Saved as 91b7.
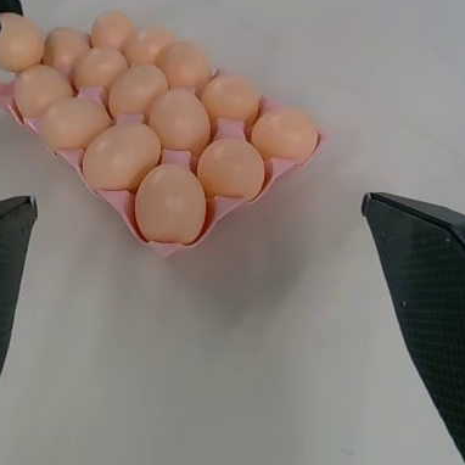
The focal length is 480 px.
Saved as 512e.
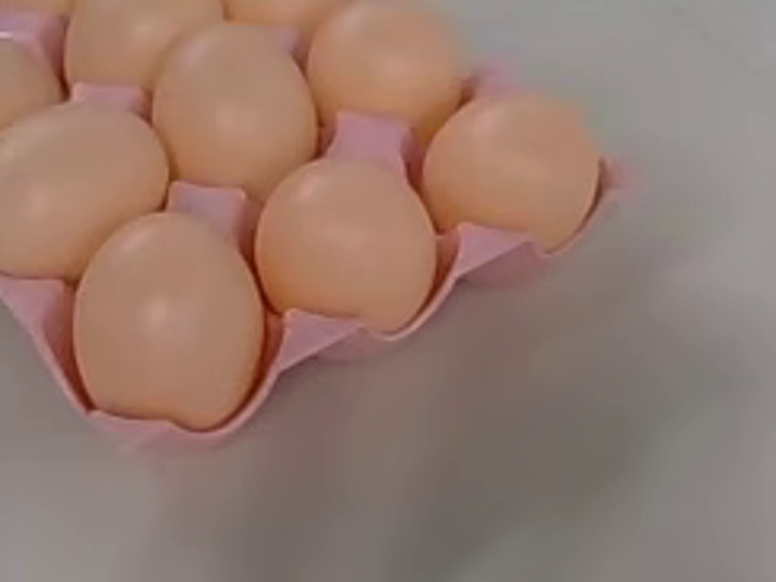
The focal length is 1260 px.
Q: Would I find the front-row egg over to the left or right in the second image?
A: Left.
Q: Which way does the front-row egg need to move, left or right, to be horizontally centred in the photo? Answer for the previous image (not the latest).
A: Right.
